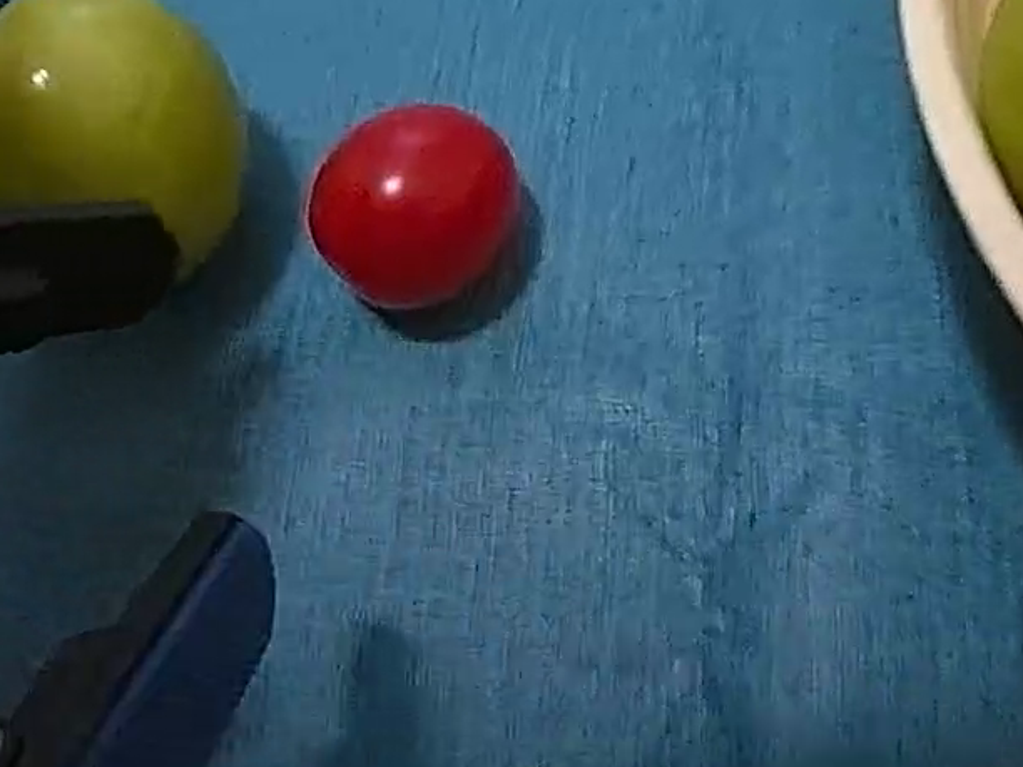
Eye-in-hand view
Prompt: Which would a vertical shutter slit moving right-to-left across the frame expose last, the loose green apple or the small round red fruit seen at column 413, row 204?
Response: The loose green apple

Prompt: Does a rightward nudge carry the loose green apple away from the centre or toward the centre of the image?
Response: Toward the centre

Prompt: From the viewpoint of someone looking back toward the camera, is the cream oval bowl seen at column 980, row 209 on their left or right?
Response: Left

